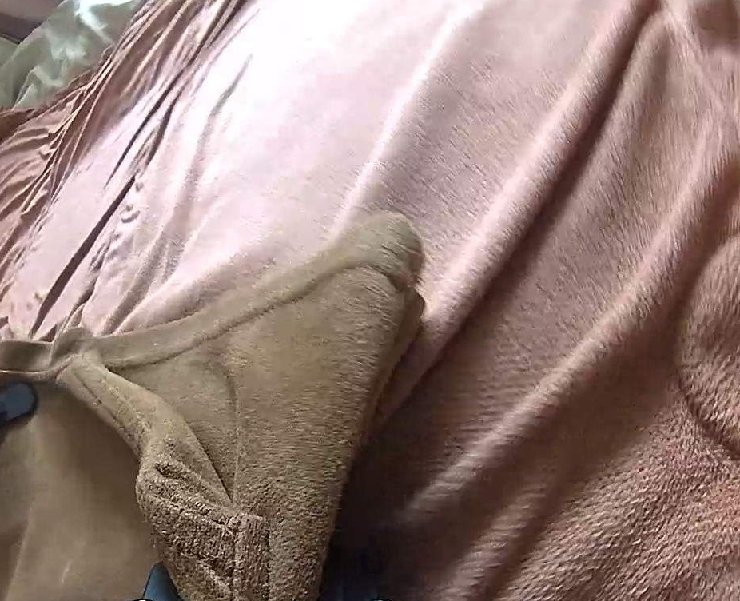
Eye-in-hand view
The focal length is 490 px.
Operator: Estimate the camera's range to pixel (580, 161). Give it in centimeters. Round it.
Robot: approx. 13 cm
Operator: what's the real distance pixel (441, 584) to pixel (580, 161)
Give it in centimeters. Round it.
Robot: approx. 11 cm
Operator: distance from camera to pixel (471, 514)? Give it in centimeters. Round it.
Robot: approx. 10 cm
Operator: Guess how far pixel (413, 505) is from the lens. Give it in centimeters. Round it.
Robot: approx. 11 cm
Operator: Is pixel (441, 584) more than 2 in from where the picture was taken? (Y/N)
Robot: Y
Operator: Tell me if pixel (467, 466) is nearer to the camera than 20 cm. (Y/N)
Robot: Y
